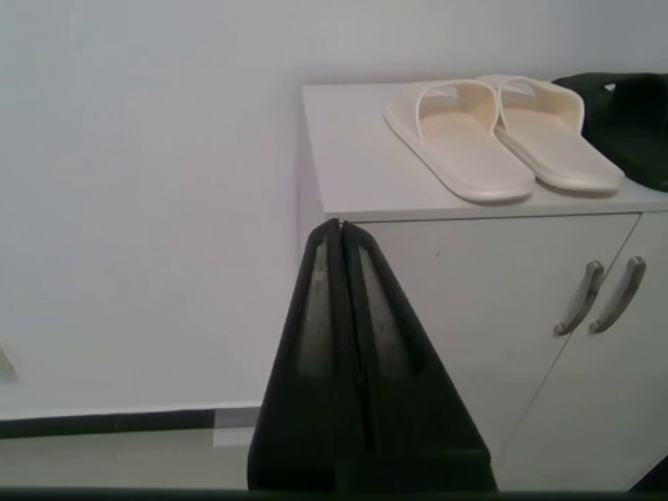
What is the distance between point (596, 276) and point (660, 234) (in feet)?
0.173

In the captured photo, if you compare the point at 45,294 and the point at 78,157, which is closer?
the point at 78,157

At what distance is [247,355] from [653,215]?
0.576 metres

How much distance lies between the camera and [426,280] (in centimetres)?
33.7

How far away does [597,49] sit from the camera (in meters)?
0.523

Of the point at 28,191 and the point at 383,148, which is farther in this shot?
the point at 28,191

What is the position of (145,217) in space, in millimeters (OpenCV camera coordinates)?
(-237, -41, 548)

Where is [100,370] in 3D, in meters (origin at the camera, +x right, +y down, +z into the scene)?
(-0.381, 0.197, 0.704)

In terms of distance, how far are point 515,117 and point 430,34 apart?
158mm

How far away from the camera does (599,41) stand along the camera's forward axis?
51.7 centimetres

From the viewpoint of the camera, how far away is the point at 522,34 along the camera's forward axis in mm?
497

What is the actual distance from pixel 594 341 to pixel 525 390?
8.4 cm

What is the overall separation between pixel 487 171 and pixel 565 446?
16.48 inches

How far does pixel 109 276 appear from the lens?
0.593 m

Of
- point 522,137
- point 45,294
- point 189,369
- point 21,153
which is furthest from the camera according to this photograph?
point 189,369

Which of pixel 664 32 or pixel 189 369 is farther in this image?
pixel 189 369

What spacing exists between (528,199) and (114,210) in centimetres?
45.6

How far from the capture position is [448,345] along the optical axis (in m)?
0.392

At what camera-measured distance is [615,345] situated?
43.3 centimetres

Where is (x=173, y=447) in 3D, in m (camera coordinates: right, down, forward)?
(-0.298, 0.363, 0.803)

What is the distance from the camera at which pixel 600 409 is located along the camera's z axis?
0.510 metres

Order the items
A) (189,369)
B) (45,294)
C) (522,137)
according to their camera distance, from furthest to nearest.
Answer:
(189,369), (45,294), (522,137)

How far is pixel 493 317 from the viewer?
0.379m
